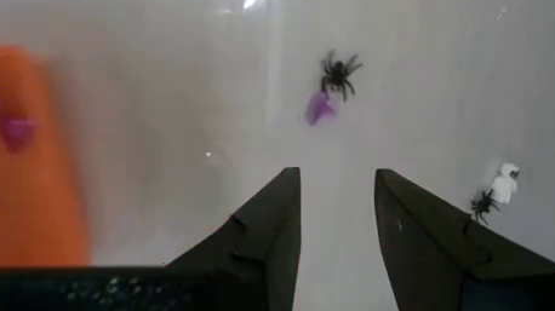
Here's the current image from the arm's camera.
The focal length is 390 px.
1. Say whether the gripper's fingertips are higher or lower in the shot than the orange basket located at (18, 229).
The gripper's fingertips are higher in the shot.
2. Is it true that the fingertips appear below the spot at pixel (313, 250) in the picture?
No.
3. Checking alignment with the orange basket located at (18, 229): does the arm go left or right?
For the orange basket located at (18, 229), it's left.
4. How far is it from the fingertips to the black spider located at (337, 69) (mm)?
I estimate 164 mm.
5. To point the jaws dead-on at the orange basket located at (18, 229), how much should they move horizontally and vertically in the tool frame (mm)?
Move the gripper 176 mm left and 82 mm down.
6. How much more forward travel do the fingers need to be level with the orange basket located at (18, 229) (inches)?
About 3.6 in along the axis.
